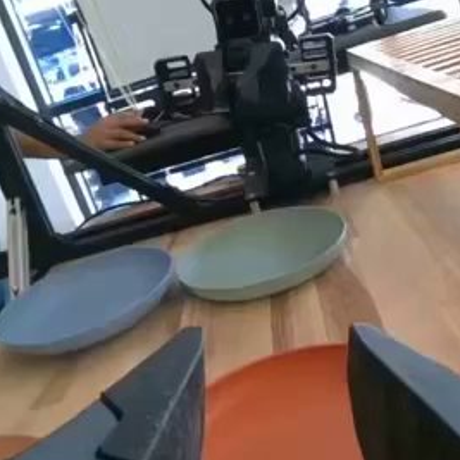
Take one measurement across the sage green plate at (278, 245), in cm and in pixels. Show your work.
Physical size ~ 17.8 cm
Edge pixels: (180, 275), (345, 234)
Apparent size = sqrt((345 - 180)**2 + (275 - 234)**2) = 170 px
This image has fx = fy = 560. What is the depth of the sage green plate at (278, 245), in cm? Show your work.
Distance = focal length * physical size / apparent size = 560 * 17.8 / 170 = 58.6 cm
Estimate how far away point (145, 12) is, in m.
3.000
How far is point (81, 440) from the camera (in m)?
0.062
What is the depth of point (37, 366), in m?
0.540
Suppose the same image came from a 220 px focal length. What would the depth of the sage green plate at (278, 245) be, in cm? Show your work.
Distance = focal length * physical size / apparent size = 220 * 17.8 / 170 = 23.0 cm
